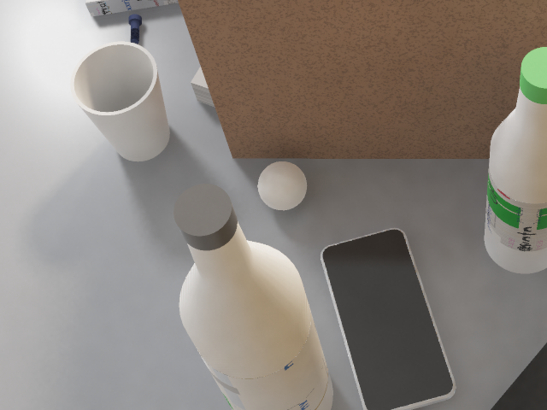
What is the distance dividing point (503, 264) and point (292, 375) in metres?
0.23

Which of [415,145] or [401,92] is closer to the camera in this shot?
[401,92]

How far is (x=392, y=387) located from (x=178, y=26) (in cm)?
40.0

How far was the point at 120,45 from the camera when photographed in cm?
86.9

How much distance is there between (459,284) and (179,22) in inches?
14.29

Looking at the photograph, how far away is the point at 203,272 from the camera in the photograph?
57.6cm

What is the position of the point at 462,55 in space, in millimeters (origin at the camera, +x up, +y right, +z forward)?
(105, 133, 751)

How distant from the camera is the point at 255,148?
88.9cm

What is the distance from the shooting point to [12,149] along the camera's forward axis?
3.101ft

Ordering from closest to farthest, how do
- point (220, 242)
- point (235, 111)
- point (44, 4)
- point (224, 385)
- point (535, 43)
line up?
point (220, 242)
point (224, 385)
point (535, 43)
point (235, 111)
point (44, 4)

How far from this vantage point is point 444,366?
786 millimetres

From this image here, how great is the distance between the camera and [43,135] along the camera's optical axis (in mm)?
947

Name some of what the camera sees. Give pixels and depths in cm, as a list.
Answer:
- cup [119,89]: 90.9 cm
- bottle [248,312]: 60.1 cm

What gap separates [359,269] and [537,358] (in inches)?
5.91

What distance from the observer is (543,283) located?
2.673ft

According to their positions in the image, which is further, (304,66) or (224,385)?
(304,66)

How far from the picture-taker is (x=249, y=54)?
2.530 ft

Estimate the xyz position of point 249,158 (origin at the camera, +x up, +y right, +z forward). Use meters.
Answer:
(0.040, -0.021, 0.905)
